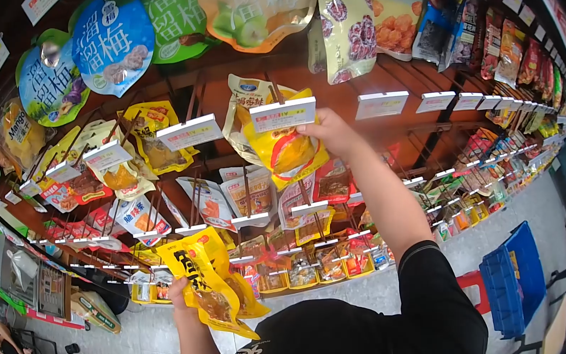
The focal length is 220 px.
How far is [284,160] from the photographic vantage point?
41.5 cm

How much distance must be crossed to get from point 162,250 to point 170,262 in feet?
0.10

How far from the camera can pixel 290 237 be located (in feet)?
3.05

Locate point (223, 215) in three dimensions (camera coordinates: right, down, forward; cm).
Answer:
(-19.4, 12.5, 69.6)

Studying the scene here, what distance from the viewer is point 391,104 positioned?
28.5 cm

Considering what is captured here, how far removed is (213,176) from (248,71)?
329mm

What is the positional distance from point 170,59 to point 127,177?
306mm

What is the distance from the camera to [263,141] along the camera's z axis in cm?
36.7

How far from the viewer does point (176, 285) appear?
0.36 metres

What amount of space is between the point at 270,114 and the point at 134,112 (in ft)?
1.06

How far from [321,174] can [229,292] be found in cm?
44.5

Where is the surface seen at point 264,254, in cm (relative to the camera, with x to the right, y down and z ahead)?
(-7.8, 33.7, 91.5)

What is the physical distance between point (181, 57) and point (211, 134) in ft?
0.43

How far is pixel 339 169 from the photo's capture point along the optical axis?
660 millimetres

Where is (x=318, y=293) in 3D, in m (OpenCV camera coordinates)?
(0.256, 0.800, 1.353)

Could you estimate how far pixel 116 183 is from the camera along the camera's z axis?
0.42 m

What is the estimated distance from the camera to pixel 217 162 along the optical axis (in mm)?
614

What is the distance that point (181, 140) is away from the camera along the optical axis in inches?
10.57
